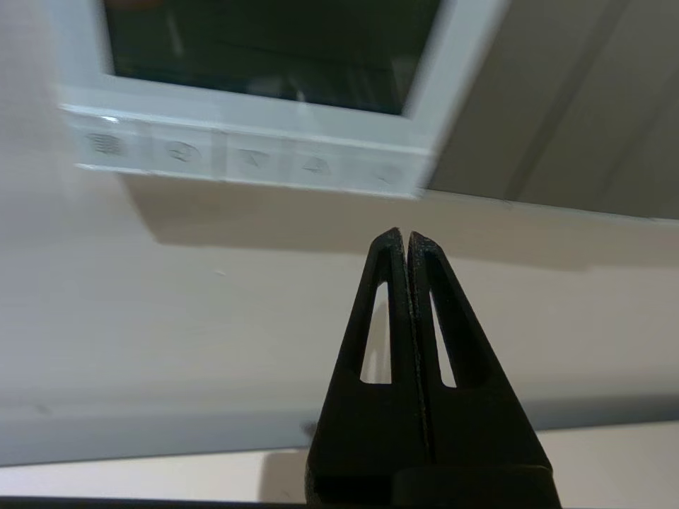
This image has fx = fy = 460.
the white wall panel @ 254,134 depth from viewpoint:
11.2 centimeters
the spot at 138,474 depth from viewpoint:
22.7 centimeters
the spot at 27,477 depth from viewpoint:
21.9 centimeters
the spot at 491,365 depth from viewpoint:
8.8 centimeters
